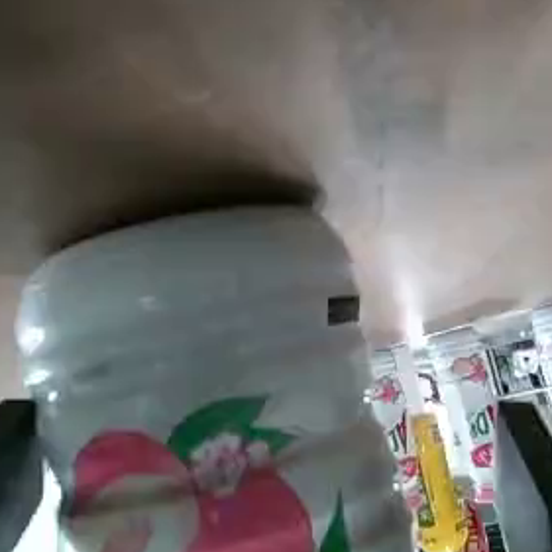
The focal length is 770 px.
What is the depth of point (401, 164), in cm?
13.6
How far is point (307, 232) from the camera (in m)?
0.13
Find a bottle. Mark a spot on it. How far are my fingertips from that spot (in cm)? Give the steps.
Where the fingertips would meet: at (275, 411), depth ≈ 15.6 cm
Bottle: at (197, 358), depth ≈ 11.4 cm
Forward = object depth − fingertip depth = 11.4 − 15.6 = -4.2 cm
Right of the fingertips ≈ -0.9 cm
Down from the fingertips ≈ -2.2 cm
Straight-line distance = √(forward² + right² + down²) = √((-4.2)² + (-0.9)² + (-2.2)²) = 4.8 cm
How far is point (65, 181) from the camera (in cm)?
10.4
